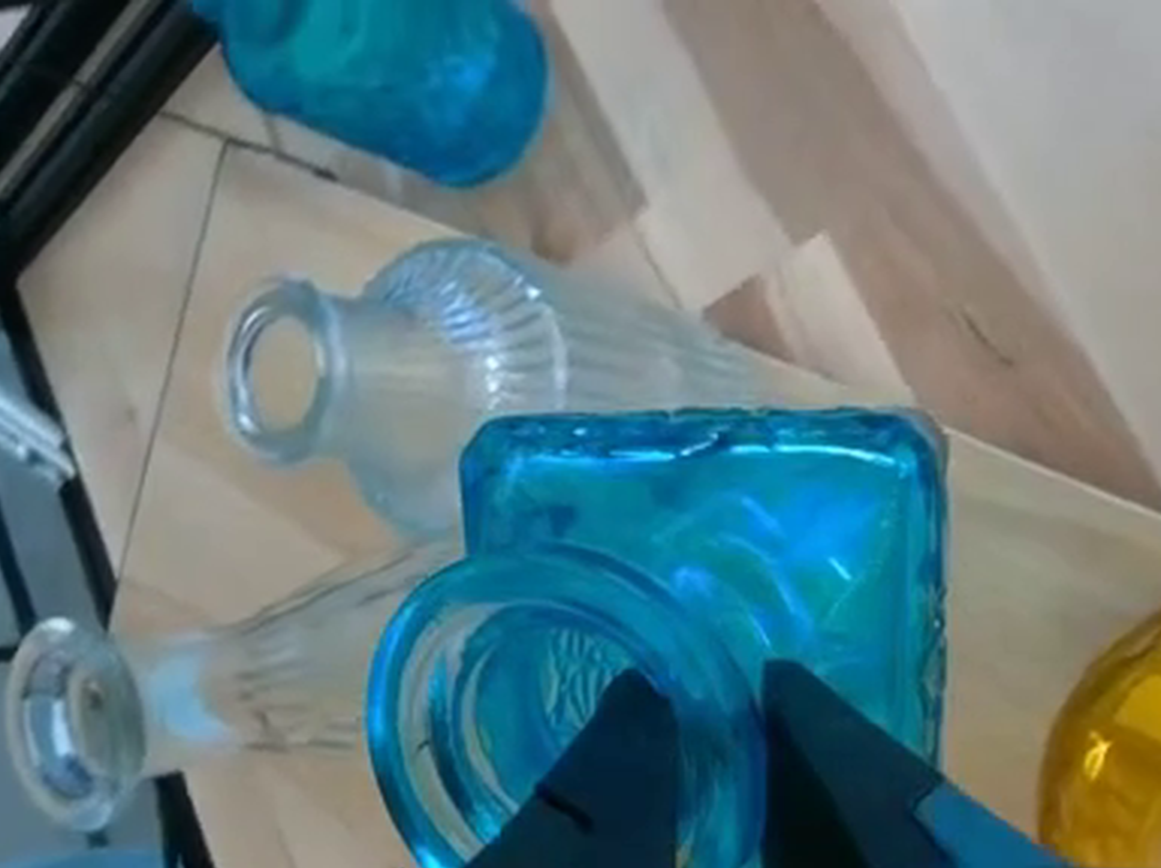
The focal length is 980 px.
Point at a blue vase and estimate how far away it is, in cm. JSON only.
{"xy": [411, 76], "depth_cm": 28.6}
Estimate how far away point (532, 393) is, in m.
0.176
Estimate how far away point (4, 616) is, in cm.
213.2
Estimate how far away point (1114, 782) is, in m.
0.133
